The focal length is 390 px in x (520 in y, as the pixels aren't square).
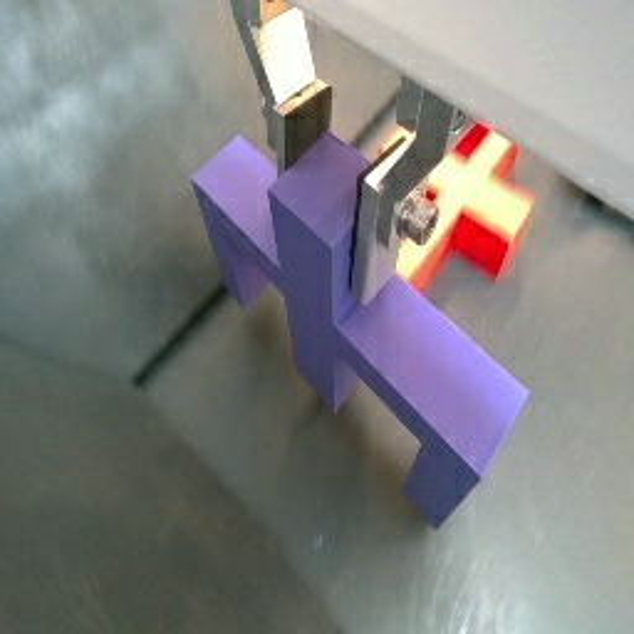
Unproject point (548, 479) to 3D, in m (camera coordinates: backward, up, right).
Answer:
(-0.198, -0.062, 0.123)

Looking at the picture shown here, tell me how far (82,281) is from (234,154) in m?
0.102

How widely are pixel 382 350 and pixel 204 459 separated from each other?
0.116m

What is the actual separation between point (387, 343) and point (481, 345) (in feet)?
0.370

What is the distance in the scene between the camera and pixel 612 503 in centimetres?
19.1

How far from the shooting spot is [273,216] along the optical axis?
0.146 meters

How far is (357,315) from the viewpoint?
15.7 cm

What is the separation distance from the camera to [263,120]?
0.276m

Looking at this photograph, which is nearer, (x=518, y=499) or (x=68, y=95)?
(x=518, y=499)

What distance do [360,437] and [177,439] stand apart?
99mm

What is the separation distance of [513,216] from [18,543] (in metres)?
0.270

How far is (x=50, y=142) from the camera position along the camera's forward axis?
211mm

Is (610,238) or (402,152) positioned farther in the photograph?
(610,238)

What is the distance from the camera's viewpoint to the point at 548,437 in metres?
0.207

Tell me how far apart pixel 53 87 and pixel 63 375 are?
0.120 m

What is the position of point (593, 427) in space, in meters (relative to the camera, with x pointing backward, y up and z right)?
(-0.209, -0.044, 0.154)

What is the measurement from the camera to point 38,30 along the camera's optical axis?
0.692ft

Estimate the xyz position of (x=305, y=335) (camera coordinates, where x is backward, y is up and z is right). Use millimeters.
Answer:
(-189, -6, -2)

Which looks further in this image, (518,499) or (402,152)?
(518,499)

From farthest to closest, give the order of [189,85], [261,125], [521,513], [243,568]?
[261,125] → [189,85] → [521,513] → [243,568]

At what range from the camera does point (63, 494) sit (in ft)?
0.482

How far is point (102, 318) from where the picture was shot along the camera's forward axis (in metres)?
0.221

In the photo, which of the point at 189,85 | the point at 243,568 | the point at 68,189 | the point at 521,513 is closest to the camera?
the point at 243,568
